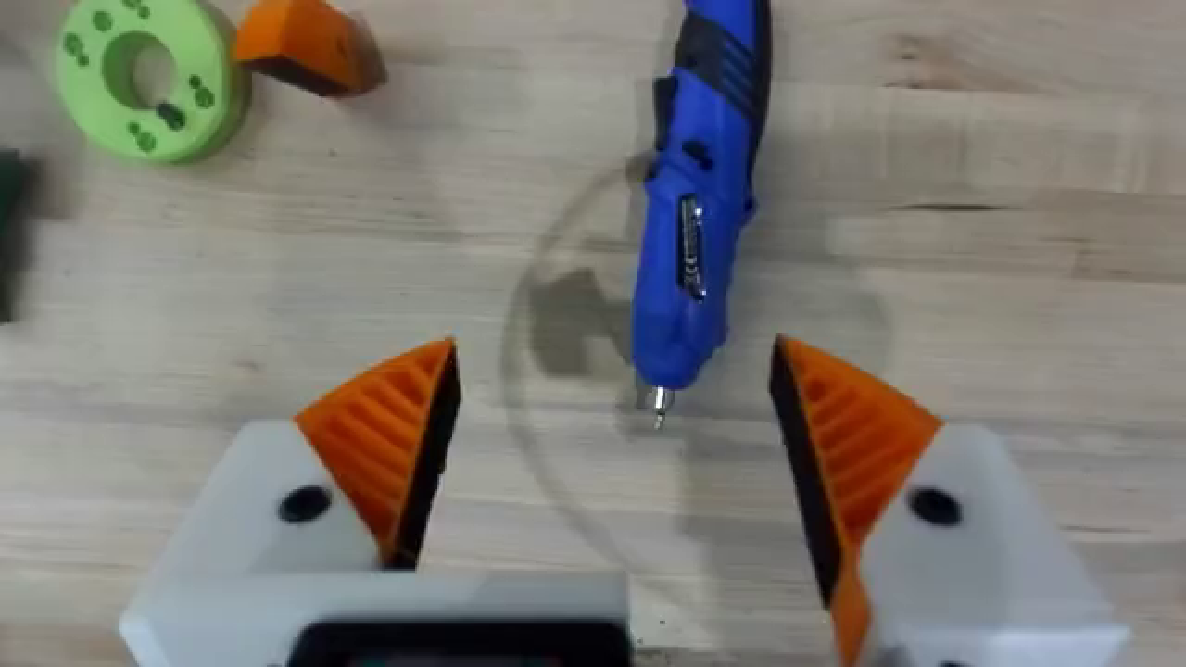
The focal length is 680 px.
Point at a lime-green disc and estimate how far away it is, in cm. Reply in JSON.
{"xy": [162, 130], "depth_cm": 34.0}
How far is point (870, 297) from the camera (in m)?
0.36
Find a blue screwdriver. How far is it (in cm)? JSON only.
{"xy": [714, 89], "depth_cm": 31.1}
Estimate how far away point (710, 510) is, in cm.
38.2
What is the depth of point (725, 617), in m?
0.39
